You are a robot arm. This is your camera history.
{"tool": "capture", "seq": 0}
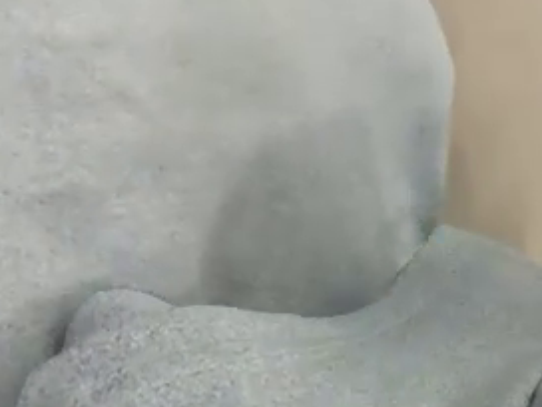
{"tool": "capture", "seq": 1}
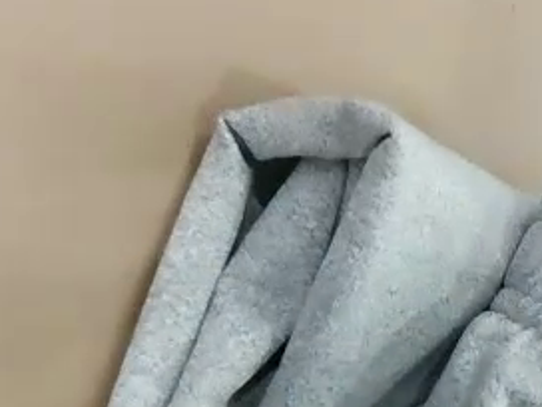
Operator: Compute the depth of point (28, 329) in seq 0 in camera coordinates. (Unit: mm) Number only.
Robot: 156
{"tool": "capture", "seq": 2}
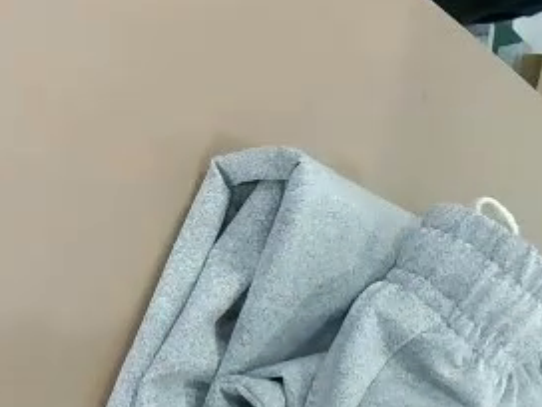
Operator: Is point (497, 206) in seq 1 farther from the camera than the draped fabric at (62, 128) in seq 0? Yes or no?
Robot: no
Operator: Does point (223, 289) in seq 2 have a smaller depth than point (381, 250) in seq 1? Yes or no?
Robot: no
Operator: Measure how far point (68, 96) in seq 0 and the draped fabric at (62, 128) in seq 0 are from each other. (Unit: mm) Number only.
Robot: 8
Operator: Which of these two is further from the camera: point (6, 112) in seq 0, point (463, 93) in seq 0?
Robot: point (463, 93) in seq 0
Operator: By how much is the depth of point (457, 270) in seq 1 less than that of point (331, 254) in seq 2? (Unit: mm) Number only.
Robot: 102
